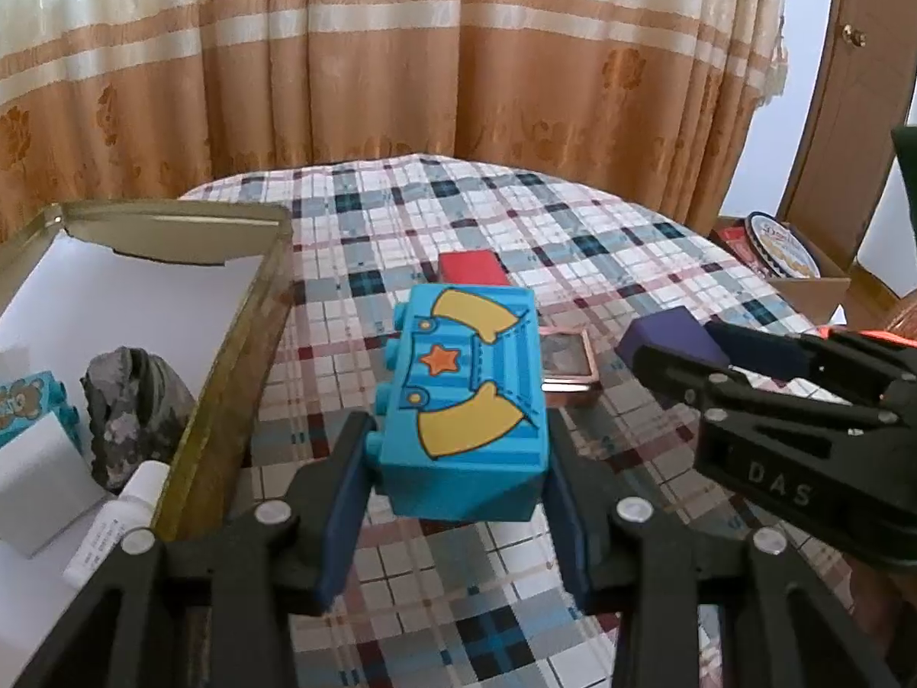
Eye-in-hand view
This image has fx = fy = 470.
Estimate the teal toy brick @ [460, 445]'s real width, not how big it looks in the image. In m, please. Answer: That'd be about 0.041 metres.
